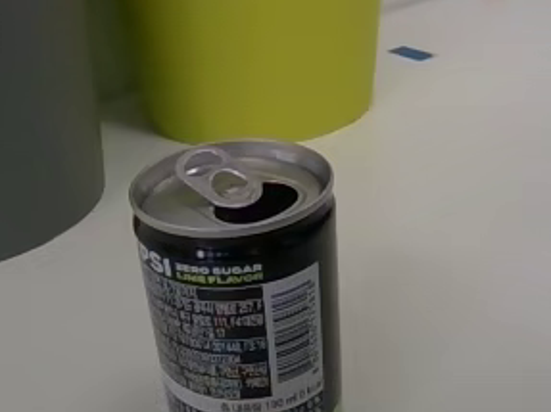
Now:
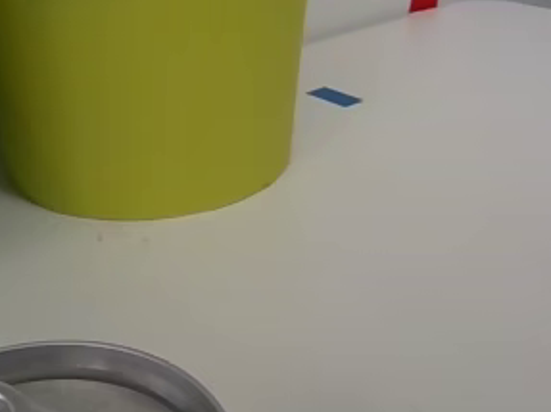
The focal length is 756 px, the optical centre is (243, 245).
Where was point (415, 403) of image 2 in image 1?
[461, 255]
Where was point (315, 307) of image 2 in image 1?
[390, 200]
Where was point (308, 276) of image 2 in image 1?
[384, 181]
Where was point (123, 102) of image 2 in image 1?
[241, 54]
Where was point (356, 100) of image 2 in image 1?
[430, 55]
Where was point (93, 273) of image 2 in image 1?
hidden
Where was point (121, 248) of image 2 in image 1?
hidden
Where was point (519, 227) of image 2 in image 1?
out of view
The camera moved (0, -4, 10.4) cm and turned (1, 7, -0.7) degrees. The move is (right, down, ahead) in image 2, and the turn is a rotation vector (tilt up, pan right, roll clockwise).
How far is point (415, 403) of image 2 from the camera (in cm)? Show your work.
Same point in image 1: (461, 255)
Lens distortion: small
With the camera's turn undone = (461, 255) rotated by (-1, -7, 0.7) degrees = (364, 270)
Parallax in y = 270 - 403 = -133 px
Pixels from centre = 270 - 245 = 25 px
Depth = (focal length * move down - pixels from centre * move ahead) / parallax = (756 * (-4) - 25 * 10.4) / (-133) = (-3024 - 260) / (-133) = -3284 / (-133) = 24.7 cm
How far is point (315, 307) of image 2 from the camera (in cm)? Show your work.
Same point in image 1: (390, 200)
Lens distortion: small
With the camera's turn undone = (390, 200) rotated by (-1, -7, 0.7) degrees = (296, 215)
Parallax in y = 215 - 307 = -92 px
Pixels from centre = 215 - 245 = -30 px
Depth = (focal length * move down - pixels from centre * move ahead) / parallax = (756 * (-4) - (-30) * 10.4) / (-92) = (-3024 - (-312)) / (-92) = -2712 / (-92) = 29.5 cm
